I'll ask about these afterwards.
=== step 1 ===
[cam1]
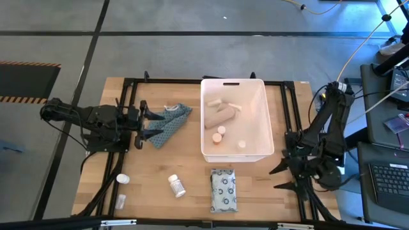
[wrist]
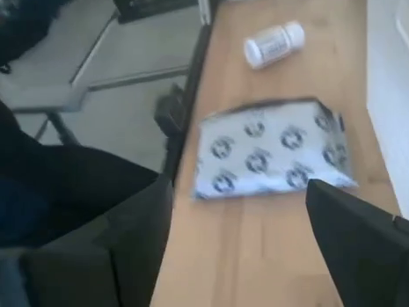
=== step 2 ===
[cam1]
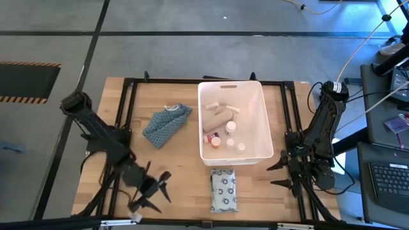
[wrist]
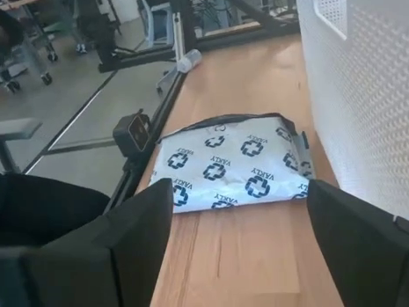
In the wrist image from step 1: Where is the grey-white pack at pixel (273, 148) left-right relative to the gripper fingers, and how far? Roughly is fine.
right 0.06 m
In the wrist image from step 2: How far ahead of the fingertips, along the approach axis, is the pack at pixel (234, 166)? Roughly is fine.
approx. 0.17 m
